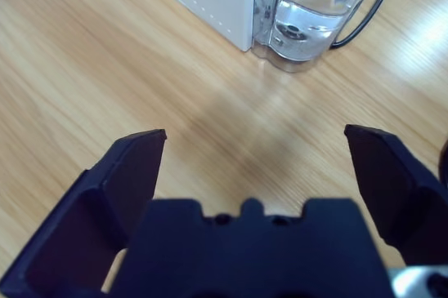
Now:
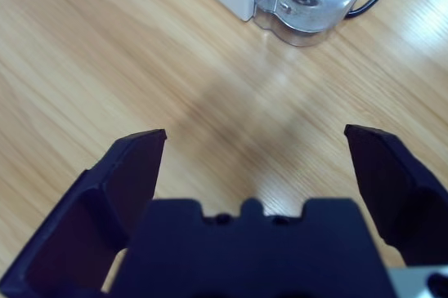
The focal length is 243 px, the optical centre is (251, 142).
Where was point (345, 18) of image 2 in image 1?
[330, 48]
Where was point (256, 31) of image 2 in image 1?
[254, 60]
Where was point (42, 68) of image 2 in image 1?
[67, 90]
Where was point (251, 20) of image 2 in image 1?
[249, 50]
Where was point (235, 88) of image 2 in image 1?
[235, 108]
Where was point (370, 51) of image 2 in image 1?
[353, 76]
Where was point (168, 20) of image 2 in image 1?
[179, 50]
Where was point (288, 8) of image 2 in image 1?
[280, 41]
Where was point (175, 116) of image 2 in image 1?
[182, 131]
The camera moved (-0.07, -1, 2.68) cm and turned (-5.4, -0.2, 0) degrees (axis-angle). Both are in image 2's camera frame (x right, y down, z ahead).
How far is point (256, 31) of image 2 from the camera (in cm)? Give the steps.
Same point in image 1: (254, 60)
Lens distortion: small
Without the rotation = (254, 60) rotated by (5.4, 0.2, 0) degrees = (255, 34)
Shift in y = 34 - 31 = 3 px, too small to triangulate
Estimated depth ≈ 22.6 cm
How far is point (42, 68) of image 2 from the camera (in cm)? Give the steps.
Same point in image 1: (67, 90)
Lens distortion: small
Without the rotation = (67, 90) rotated by (5.4, 0.2, 0) degrees = (64, 66)
Shift in x = 64 - 42 = 22 px
Pixels from centre = 64 - 251 = -187 px
Depth = (focal length * move right - pixels from centre * move ahead) / shift = (243 * (-0.07) - (-187) * 2.68) / 22 = (-17.01 - (-501.16)) / 22 = 484.15 / 22 = 22.0 cm
